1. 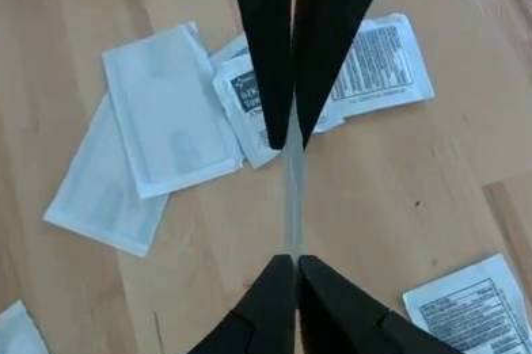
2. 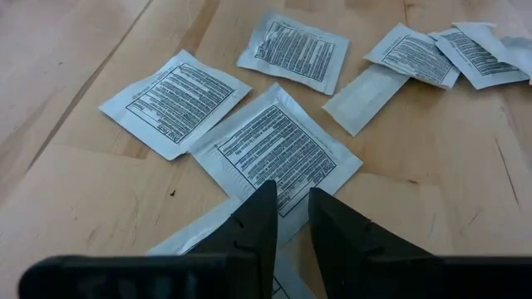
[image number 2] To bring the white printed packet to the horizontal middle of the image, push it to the right.
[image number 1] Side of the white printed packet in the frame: left.
